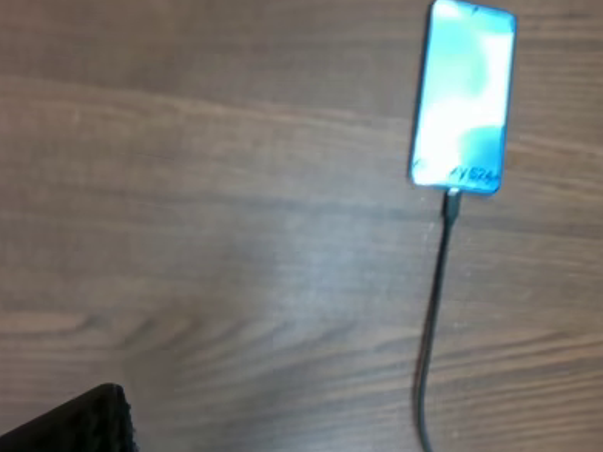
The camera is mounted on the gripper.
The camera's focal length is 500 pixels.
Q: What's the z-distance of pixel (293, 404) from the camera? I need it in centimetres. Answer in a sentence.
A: The distance from the camera to pixel (293, 404) comes out to 37 cm.
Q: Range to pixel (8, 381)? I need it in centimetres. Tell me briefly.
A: Looking through the camera, pixel (8, 381) is about 36 cm away.
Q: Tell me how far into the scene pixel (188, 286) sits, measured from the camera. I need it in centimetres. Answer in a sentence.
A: The estimated depth of pixel (188, 286) from the camera is 37 cm.
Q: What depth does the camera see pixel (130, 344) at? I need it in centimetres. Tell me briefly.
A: The distance between the lens and pixel (130, 344) is 37 cm.
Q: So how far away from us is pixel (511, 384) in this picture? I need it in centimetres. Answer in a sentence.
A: The distance from the camera to pixel (511, 384) comes out to 38 cm.
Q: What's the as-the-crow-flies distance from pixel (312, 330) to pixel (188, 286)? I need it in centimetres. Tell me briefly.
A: Pixel (312, 330) and pixel (188, 286) are 9 cm apart.
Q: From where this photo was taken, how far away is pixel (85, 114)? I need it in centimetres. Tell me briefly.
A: Along the camera's viewing axis, pixel (85, 114) is 38 cm out.
